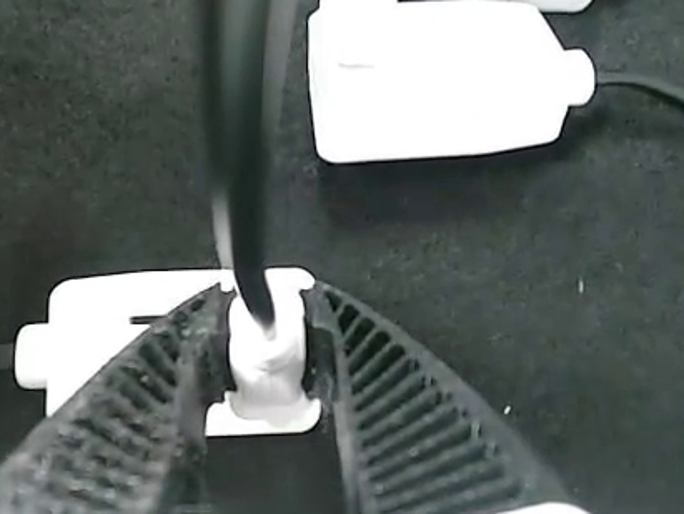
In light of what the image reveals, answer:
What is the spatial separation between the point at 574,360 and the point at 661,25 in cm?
7.8

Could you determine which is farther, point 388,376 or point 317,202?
point 317,202

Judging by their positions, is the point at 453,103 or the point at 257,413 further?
the point at 453,103

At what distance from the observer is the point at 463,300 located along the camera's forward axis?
0.516 feet

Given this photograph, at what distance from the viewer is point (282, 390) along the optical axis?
127mm

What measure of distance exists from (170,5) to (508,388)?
110mm

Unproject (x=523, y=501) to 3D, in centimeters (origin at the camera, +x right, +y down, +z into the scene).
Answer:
(2.1, 2.8, 8.7)

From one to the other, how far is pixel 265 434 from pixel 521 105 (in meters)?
0.09

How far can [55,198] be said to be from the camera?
0.16 metres

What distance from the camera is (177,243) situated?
0.512 ft

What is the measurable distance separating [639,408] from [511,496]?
0.08m

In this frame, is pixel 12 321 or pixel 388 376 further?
pixel 12 321

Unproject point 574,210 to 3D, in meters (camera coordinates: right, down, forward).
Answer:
(0.050, -0.010, 0.161)

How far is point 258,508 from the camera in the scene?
0.15 metres

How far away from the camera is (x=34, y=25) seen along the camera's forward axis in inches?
6.35

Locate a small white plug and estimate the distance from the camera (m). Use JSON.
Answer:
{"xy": [267, 375], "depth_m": 0.123}

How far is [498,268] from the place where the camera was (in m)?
0.16

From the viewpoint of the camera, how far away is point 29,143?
6.17 inches
